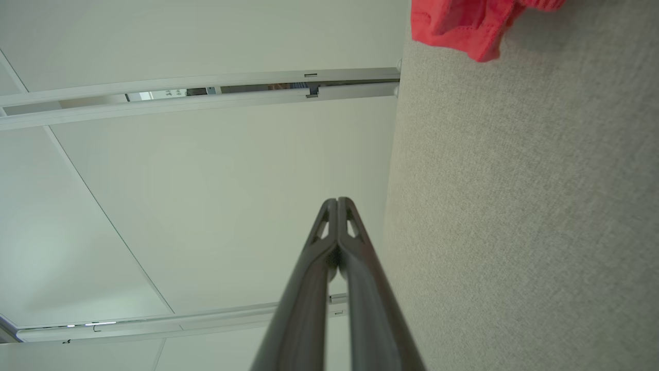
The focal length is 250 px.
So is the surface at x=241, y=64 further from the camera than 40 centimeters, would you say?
yes
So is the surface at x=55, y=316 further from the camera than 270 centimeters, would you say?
no
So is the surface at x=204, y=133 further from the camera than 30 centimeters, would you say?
yes
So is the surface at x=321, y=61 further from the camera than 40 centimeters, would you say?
yes
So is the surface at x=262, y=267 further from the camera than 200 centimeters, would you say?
no
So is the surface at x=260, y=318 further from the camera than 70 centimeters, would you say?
yes
